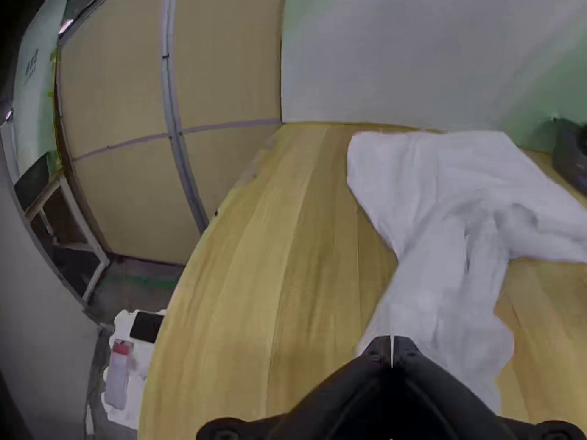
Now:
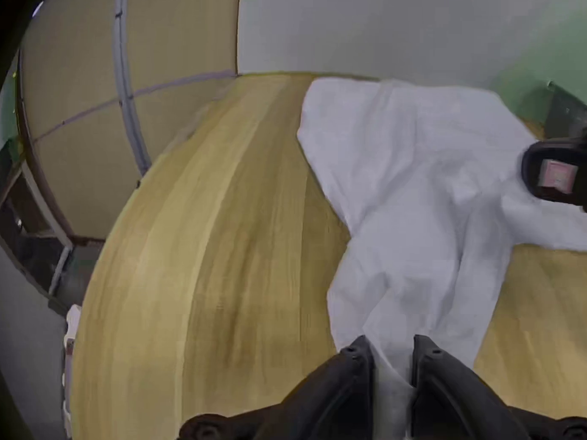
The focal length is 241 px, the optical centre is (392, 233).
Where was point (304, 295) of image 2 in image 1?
[362, 295]
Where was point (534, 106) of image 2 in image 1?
[543, 138]
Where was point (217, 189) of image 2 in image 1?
[289, 221]
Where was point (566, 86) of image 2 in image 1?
[570, 117]
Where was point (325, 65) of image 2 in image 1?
[359, 114]
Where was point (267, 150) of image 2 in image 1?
[324, 192]
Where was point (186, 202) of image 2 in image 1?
[264, 230]
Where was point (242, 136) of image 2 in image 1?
[301, 180]
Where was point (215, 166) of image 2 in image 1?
[283, 203]
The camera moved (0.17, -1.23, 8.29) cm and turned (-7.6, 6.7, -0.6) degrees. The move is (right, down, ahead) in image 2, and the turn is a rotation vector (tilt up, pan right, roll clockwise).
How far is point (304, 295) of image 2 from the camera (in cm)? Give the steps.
Same point in image 1: (362, 295)
Lens distortion: too large to triangulate
Depth ≈ 15.7 cm
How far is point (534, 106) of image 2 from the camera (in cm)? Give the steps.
Same point in image 1: (543, 138)
Lens distortion: too large to triangulate
Depth ≈ 59.3 cm
